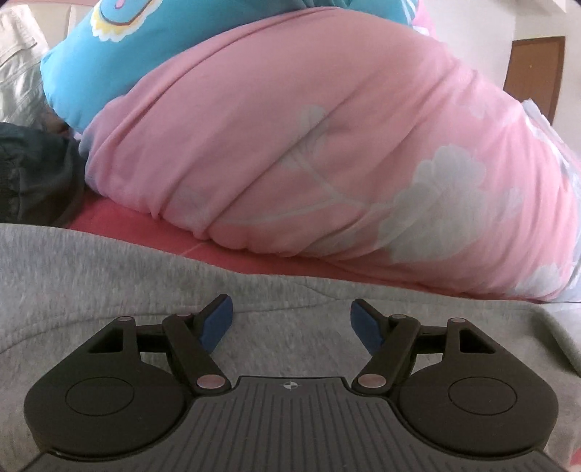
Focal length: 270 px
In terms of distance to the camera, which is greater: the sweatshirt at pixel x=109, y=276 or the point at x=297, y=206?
the point at x=297, y=206
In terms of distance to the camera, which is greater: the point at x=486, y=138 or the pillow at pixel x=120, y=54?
the point at x=486, y=138
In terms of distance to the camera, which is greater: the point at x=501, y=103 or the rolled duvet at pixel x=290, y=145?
the point at x=501, y=103
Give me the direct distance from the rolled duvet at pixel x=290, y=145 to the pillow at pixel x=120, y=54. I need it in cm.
13.3 centimeters
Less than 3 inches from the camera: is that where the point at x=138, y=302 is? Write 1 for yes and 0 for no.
0
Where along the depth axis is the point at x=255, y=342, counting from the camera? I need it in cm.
13.1 centimeters
